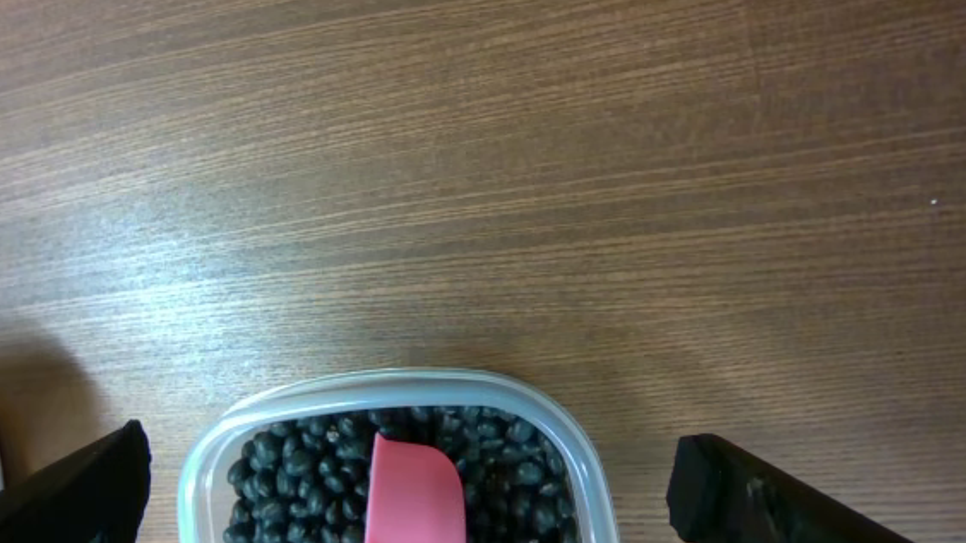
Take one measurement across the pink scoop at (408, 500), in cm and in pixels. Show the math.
Physical span ≈ 3.4 cm
Edges: (369, 500), (463, 500)
Apparent span = 463 - 369 = 94 px
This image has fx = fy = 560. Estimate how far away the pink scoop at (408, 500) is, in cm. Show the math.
Distance from the camera = focal length * physical span / apparent span = 560 * 3.4 / 94 = 20.3 cm
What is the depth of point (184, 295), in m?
0.301
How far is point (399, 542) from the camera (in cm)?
18.4
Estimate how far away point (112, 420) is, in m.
0.311
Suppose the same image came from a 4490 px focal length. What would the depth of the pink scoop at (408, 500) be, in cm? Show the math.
Distance from the camera = focal length * physical span / apparent span = 4490 * 3.4 / 94 = 162.4 cm
